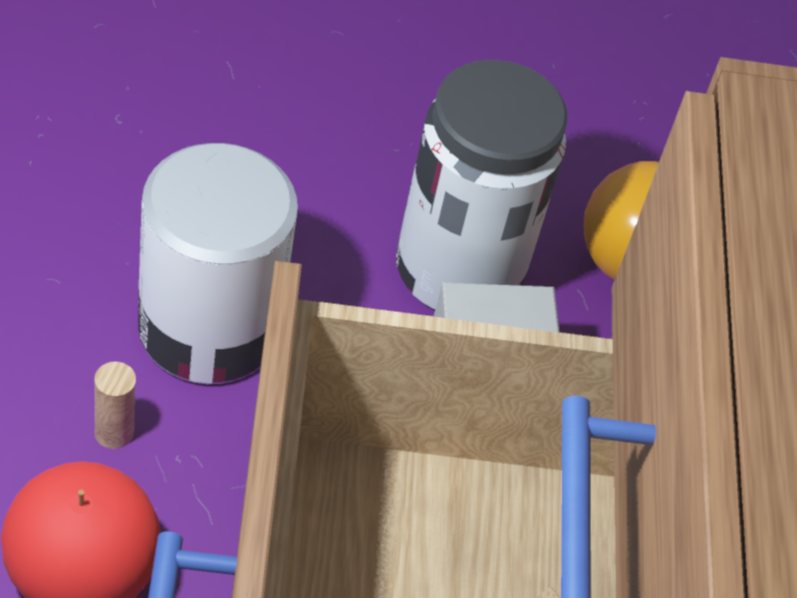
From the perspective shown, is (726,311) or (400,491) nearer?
(726,311)

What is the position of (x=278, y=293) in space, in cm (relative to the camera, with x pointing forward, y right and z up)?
(82.3, -5.3, 0.2)

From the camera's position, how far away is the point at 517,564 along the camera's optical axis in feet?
2.978

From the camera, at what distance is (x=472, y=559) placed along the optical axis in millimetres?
906

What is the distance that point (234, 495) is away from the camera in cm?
92.1

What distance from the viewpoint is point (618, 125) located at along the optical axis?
1.104m

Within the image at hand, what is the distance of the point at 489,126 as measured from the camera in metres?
0.908

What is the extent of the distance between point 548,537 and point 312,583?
121 mm

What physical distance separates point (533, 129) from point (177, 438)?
0.235m

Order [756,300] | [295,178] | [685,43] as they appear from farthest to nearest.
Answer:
[685,43]
[295,178]
[756,300]

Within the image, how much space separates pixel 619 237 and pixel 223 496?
9.88 inches

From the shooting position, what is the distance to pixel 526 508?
92.7 centimetres

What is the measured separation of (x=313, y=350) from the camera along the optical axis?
0.872 meters

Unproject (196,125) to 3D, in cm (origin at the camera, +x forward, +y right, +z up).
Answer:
(106.0, -11.5, 9.9)

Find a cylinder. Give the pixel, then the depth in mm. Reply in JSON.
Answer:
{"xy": [115, 405], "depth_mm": 896}

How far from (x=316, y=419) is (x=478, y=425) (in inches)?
3.15

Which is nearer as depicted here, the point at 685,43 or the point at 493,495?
the point at 493,495

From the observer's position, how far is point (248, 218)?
88.4 centimetres
